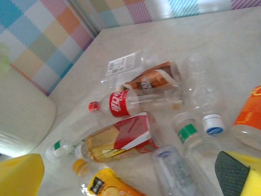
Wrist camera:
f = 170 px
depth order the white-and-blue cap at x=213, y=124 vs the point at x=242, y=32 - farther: The point at x=242, y=32
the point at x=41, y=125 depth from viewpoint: 20.4 in
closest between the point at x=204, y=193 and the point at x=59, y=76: The point at x=204, y=193
